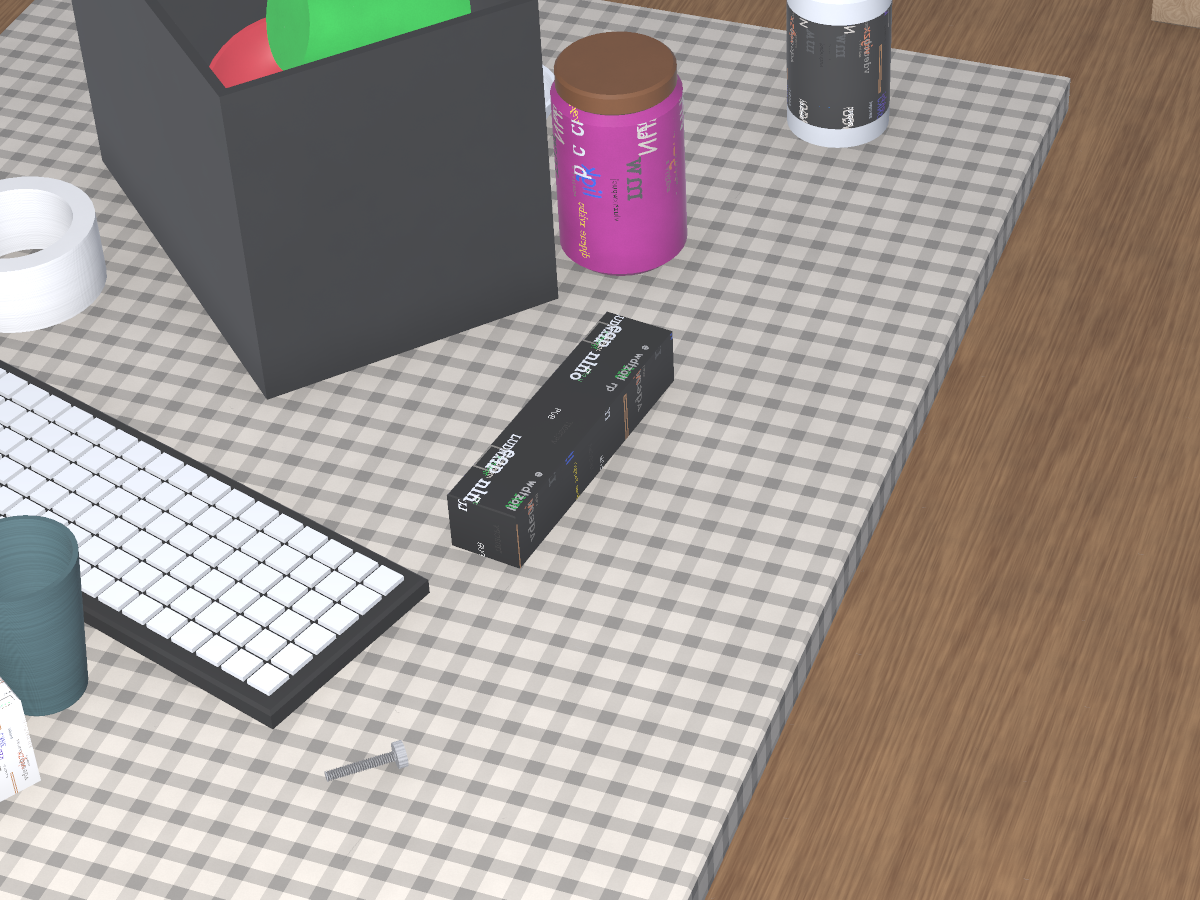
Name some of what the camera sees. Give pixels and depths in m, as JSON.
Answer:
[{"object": "cup", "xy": [42, 616], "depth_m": 1.464}, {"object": "keyboard", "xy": [195, 556], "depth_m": 1.588}]

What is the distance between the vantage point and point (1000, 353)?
3.006 m

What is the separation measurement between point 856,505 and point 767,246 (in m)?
0.258

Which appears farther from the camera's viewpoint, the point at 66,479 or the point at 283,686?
the point at 66,479

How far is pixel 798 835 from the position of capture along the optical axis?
8.193 ft

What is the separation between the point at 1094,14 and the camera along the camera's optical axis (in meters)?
3.513

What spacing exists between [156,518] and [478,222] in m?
0.273

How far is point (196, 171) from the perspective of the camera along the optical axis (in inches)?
66.27

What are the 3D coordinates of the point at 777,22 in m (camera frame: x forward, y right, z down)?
(3.532, 0.224, -0.539)

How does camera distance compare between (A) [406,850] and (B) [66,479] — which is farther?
(B) [66,479]

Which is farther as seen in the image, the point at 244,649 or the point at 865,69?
the point at 865,69

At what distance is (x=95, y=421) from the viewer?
5.514 feet

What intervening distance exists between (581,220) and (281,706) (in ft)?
1.390

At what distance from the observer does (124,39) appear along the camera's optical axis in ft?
5.706

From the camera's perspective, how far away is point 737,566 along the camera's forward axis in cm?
158.3

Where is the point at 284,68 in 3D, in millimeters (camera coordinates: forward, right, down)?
(1666, -188, -227)

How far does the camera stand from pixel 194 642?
1.531 m

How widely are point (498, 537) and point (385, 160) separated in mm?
242
